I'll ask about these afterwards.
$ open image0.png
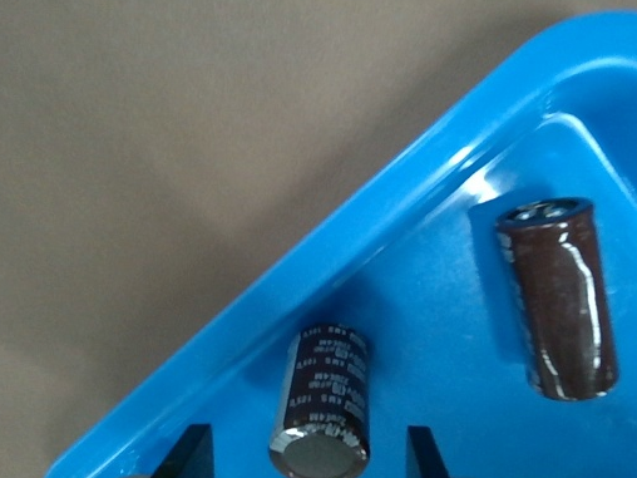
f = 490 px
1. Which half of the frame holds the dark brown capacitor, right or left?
right
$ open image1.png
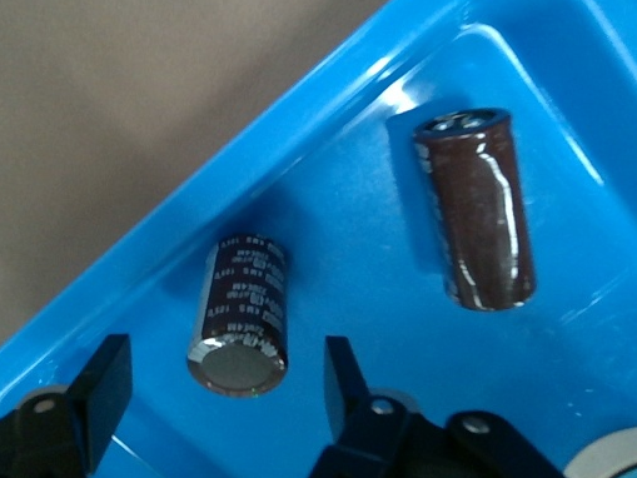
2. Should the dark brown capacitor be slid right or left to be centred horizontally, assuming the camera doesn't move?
left
